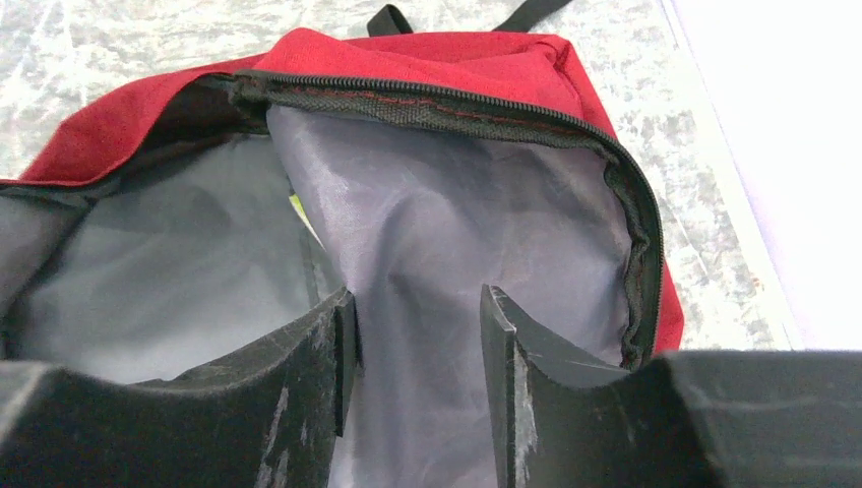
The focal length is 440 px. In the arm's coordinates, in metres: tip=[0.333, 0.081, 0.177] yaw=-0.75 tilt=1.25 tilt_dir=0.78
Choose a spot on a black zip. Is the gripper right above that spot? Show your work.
Black zip: at (425, 90)
Where the gripper would land: (420, 300)
Offset right in the image: about -0.002 m
Offset up in the image: about 0.067 m
Image right, in the arm's axes = (cos(yaw), sin(yaw)) = (cos(-0.75), sin(-0.75)) = (0.732, -0.682)
Image up, in the arm's axes = (-sin(yaw), cos(yaw)) = (0.682, 0.732)
Move = offset right * image right + offset up * image up = -0.002 * (0.732, -0.682) + 0.067 * (0.682, 0.732) = (0.044, 0.050) m
Target = tip + move = (0.333, 0.081) + (0.044, 0.050) = (0.377, 0.131) m
Length of the move = sqrt(0.044^2 + 0.050^2) = 0.067 m
Lined up (within 0.02 m)? 0.067 >= 0.02, so no
